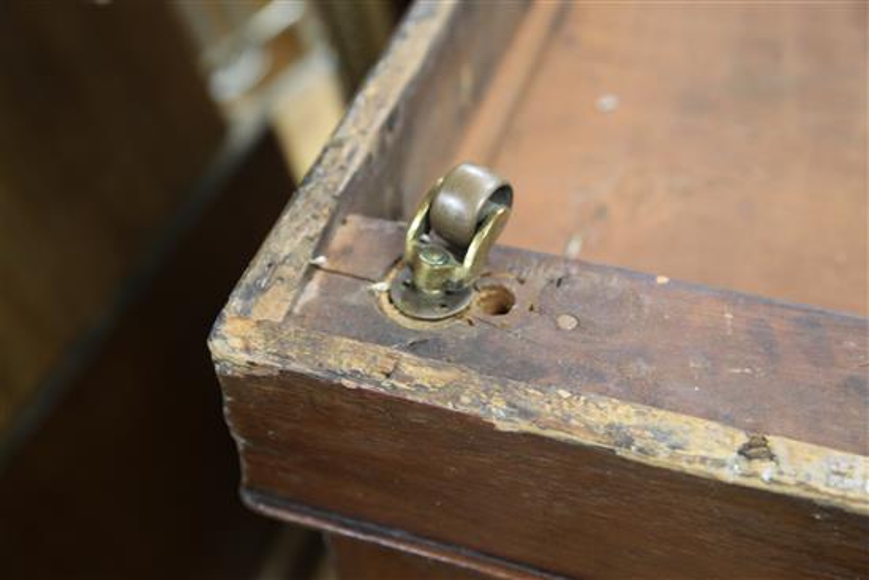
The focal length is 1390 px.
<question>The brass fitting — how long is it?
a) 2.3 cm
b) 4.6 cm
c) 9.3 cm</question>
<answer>b) 4.6 cm</answer>
